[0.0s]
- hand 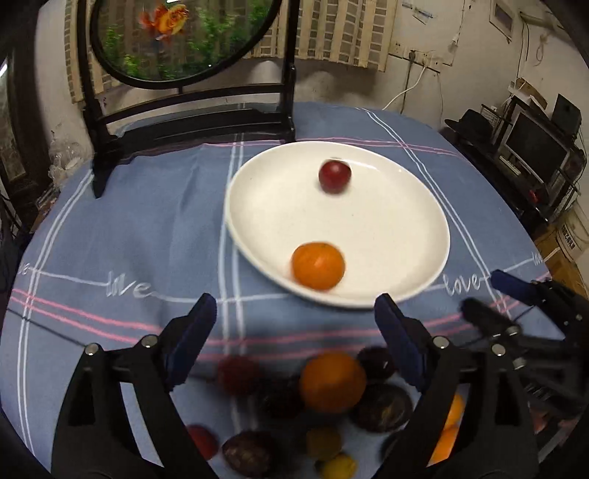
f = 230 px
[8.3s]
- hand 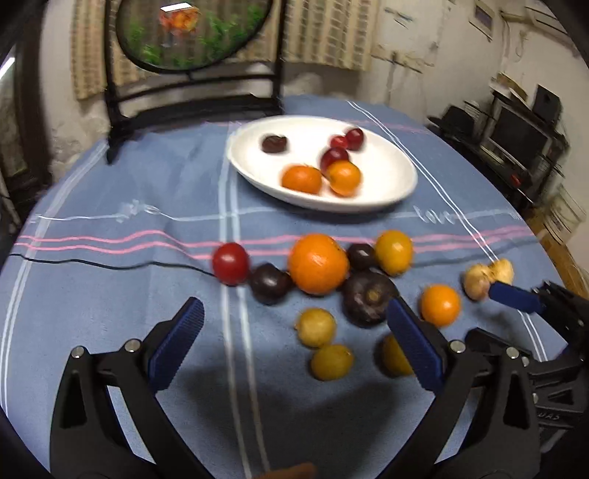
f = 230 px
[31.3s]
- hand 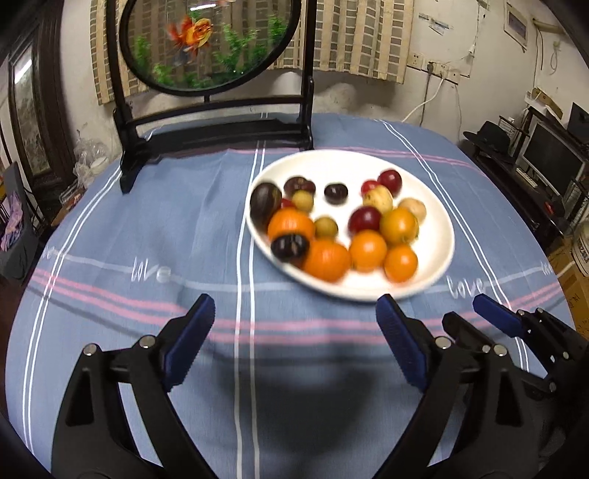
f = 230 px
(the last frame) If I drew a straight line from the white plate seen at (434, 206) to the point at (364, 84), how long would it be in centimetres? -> 86.6 centimetres
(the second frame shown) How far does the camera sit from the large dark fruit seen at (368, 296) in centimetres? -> 15.3 centimetres
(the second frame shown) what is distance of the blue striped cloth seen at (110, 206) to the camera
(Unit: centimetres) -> 21.7 centimetres
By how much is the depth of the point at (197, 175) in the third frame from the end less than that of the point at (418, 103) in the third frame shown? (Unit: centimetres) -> 56.8 centimetres
